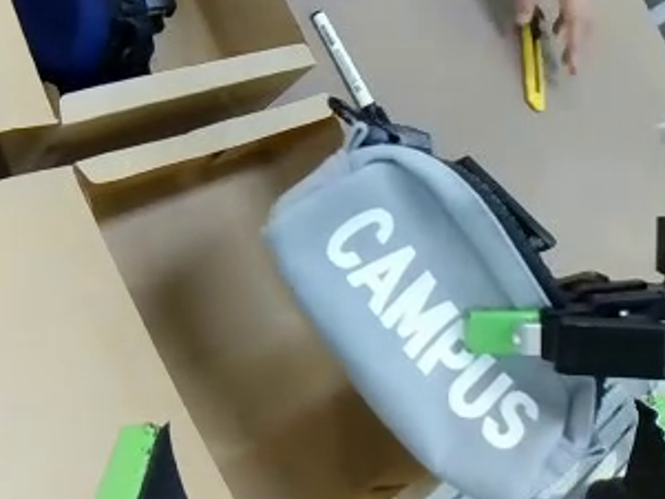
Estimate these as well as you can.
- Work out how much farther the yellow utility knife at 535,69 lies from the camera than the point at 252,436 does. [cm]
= 31.6
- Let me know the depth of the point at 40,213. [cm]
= 35.4
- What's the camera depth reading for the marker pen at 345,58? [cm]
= 63.7
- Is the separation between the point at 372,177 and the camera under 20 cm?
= no
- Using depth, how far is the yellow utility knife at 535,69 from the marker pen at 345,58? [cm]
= 26.4
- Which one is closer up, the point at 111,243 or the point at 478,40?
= point at 111,243
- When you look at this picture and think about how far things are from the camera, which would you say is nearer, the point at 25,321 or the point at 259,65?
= point at 25,321
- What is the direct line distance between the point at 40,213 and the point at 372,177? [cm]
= 15.7
